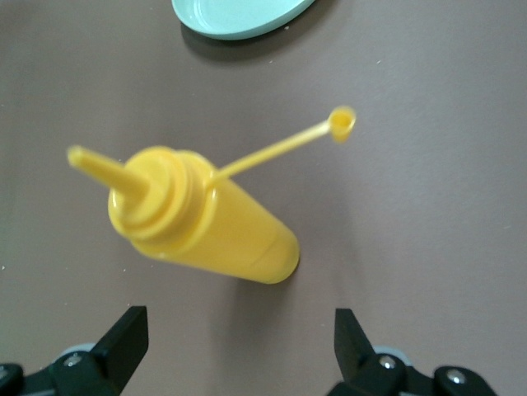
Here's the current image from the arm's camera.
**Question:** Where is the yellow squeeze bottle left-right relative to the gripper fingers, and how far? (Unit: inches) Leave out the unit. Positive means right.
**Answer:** -0.8

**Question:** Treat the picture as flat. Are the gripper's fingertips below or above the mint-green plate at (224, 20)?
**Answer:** below

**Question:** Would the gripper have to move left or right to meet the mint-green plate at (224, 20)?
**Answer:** left

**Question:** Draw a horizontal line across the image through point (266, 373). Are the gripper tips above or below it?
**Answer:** above

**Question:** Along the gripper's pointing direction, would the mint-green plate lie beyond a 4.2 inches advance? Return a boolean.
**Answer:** true

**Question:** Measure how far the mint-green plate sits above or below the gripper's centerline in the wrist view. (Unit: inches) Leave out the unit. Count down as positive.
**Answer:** -9.2

